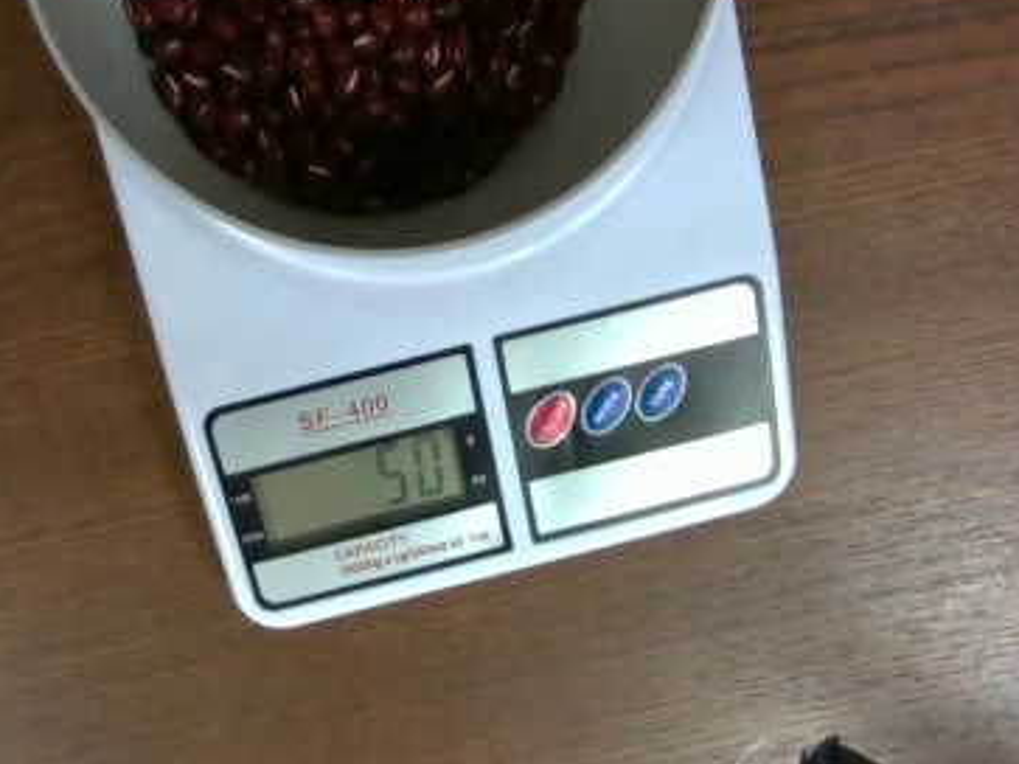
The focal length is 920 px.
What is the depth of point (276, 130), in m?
0.187
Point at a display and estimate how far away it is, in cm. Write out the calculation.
Location: (385, 481)
Opposite edges: (263, 517), (458, 464)
Span in pixels = √((458 - 263)² + (517 - 464)²) = 202 px
Physical span ≈ 5.1 cm
Depth = focal length · physical span / span in pixels = 920 · 5.1 / 202 = 23.2 cm
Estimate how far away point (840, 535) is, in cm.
26.0
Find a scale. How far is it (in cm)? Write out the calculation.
Location: (478, 377)
Opposite edges: (145, 296), (755, 143)
Span in pixels = √((755 - 145)² + (296 - 143)²) = 629 px
Physical span ≈ 15.1 cm
Depth = focal length · physical span / span in pixels = 920 · 15.1 / 629 = 22.1 cm
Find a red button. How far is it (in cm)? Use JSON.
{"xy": [554, 411], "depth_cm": 23.0}
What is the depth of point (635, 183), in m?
0.218
